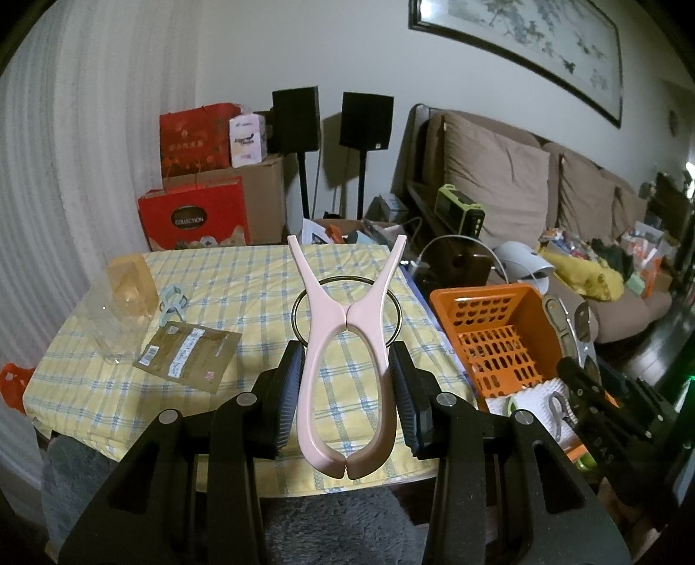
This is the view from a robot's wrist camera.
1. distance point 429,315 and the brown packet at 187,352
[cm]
32.1
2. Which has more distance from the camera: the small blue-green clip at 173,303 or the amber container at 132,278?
small blue-green clip
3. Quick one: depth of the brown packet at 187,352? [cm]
26.1
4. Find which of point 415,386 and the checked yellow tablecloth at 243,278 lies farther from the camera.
checked yellow tablecloth at 243,278
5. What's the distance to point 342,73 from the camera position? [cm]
86.1
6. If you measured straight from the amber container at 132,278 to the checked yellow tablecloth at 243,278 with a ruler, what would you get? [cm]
17.3
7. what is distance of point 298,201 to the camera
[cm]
114.6
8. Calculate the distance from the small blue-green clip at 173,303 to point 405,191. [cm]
101.2
